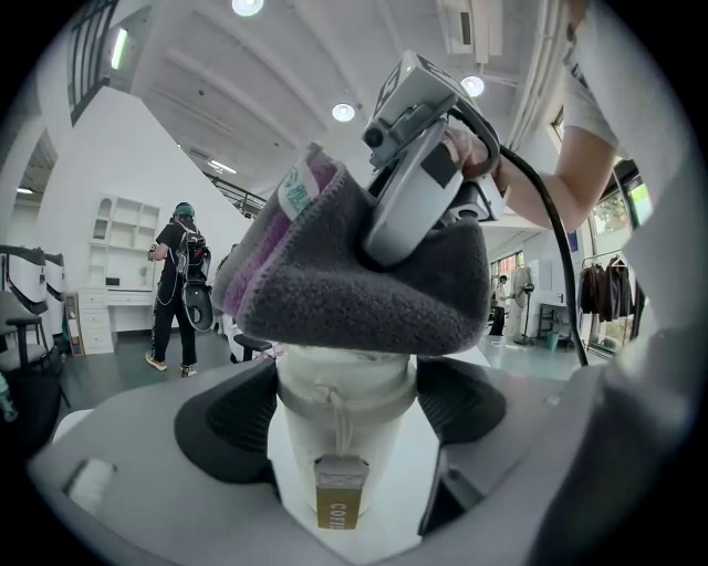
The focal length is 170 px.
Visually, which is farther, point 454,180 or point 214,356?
point 214,356

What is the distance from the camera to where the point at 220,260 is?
2.649 m

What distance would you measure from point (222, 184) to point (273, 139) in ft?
9.095

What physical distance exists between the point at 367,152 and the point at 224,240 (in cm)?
533.1

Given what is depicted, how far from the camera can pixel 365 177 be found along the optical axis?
6.138 meters

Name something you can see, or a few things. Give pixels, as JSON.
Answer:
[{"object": "drink container", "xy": [336, 463]}, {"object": "grey cloth", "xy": [366, 299]}]

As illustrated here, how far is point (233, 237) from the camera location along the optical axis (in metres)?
2.873

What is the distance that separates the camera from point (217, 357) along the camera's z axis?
156.6 centimetres

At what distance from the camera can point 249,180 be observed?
6474 millimetres

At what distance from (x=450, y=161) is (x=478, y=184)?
0.057 metres

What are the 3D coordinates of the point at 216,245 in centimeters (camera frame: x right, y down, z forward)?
(-241.8, -62.4, 253.5)

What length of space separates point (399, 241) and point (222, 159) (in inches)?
340.47

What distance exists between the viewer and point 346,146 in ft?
16.123

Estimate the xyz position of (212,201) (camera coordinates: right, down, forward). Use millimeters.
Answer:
(-2457, -1419, 2347)

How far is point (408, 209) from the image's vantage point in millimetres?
78

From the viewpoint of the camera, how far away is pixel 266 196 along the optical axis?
7291mm
